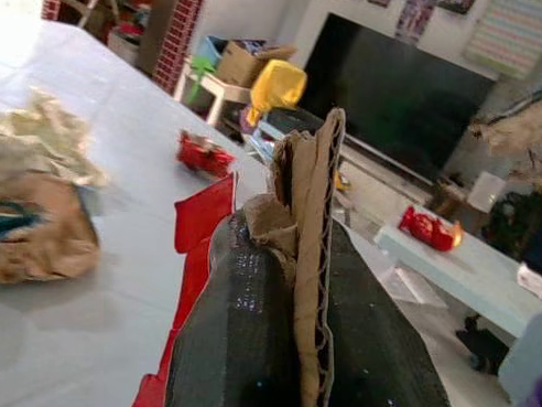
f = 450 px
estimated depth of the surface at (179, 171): 49.7 cm
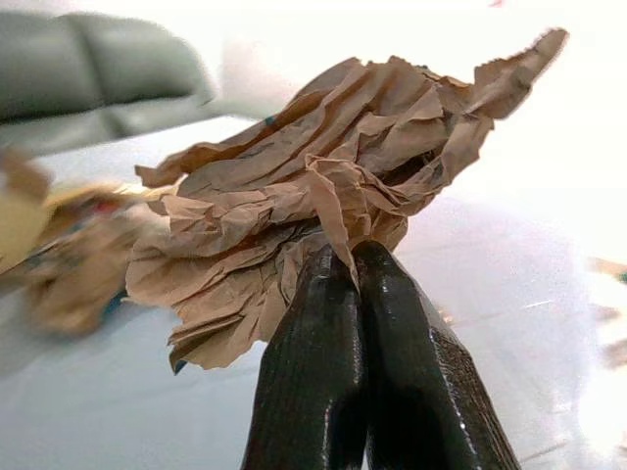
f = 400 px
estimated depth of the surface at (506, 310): 33.3 cm
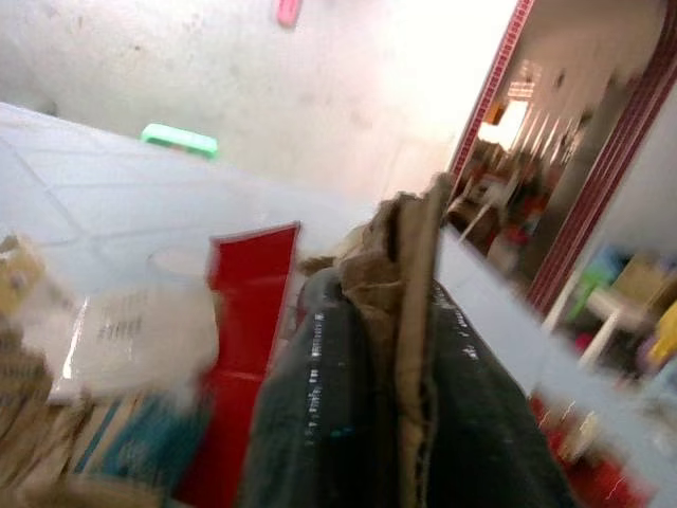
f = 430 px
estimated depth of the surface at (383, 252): 8.3 cm
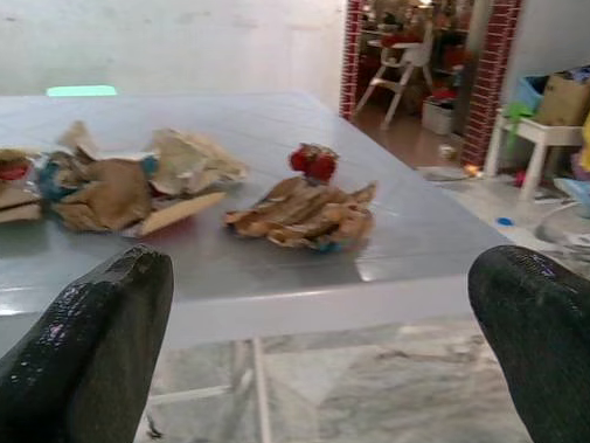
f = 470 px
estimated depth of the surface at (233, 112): 86.1 cm
